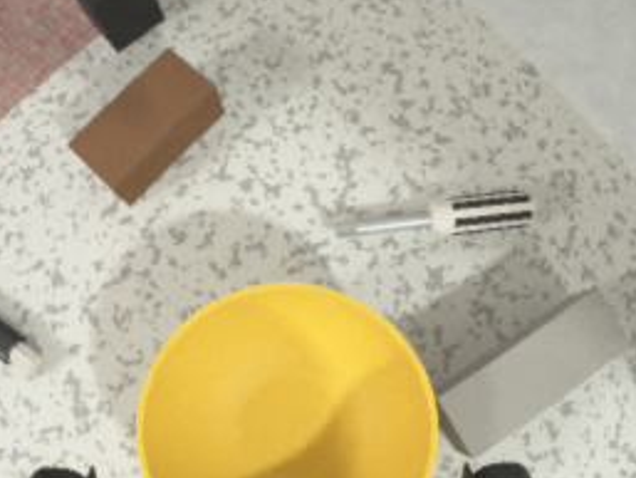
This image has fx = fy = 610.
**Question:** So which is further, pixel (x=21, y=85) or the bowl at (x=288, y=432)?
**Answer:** Pixel (x=21, y=85), by depth.

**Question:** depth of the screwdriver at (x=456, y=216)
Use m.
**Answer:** Roughly 0.29 m from the viewpoint.

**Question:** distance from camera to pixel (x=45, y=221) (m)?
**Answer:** 0.31 m, roughly.

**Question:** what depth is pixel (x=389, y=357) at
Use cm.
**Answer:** Depth: 26 cm.

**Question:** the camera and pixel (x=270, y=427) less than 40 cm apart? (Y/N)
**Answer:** Y

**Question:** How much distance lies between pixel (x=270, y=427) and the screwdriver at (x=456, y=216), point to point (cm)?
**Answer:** approx 13 cm

